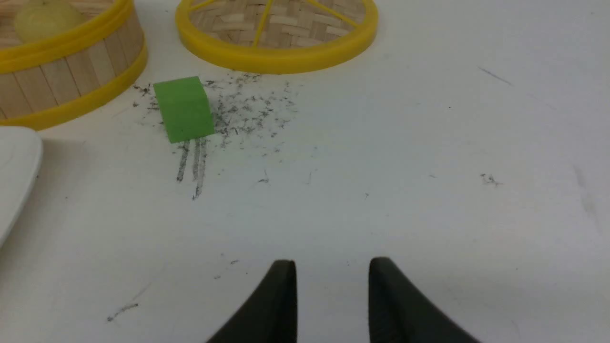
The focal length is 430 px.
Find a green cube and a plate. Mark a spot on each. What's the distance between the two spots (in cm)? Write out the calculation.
Green cube: at (181, 93), depth: about 30.7 cm
Plate: at (20, 138), depth: about 28.4 cm
Difference across the image: about 10.5 cm
Depth difference = 30.7 - 28.4 = 2.3 cm
Straight-line distance = sqrt(difference across the image^2 + depth difference^2) = sqrt(10.5^2 + 2.3^2) = 10.7 cm
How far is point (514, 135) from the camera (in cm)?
32.6
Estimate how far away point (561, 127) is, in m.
0.33
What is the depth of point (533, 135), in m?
0.33
